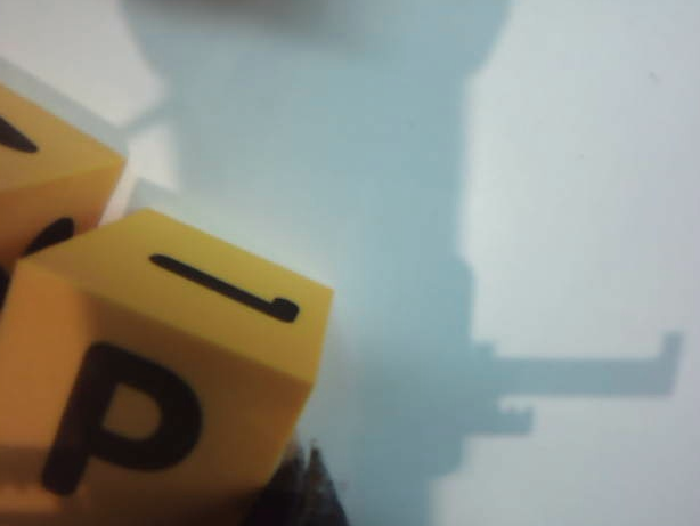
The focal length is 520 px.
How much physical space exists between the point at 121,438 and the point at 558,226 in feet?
0.347

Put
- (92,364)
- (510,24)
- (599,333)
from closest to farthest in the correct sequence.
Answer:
(92,364) → (510,24) → (599,333)

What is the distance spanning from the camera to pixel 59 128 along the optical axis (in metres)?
0.117

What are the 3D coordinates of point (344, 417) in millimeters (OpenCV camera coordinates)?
(-1, 42, 144)

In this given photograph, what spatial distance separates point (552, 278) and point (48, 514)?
118 mm

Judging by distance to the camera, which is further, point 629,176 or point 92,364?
point 629,176

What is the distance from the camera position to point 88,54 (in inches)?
4.67

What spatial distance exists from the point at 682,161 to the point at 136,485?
0.136m

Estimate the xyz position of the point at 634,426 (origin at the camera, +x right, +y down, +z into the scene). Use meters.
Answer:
(0.078, 0.045, 0.143)

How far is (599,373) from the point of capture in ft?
0.457

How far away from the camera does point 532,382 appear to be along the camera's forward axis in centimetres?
14.0

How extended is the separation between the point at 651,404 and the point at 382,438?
7.4cm

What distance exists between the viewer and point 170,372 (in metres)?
0.083

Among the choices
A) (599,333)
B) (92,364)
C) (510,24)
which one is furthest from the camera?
(599,333)

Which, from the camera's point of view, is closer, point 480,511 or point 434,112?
point 434,112

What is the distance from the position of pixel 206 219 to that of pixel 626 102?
103 millimetres

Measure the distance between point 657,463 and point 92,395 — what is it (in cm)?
14.7

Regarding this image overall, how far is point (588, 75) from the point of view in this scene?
119 mm

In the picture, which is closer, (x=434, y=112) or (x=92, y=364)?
(x=92, y=364)

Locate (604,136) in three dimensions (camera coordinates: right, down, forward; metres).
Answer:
(0.060, -0.030, 0.122)

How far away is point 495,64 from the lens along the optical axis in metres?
0.118

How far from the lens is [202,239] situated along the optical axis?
0.410 ft

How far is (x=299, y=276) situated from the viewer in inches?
5.14
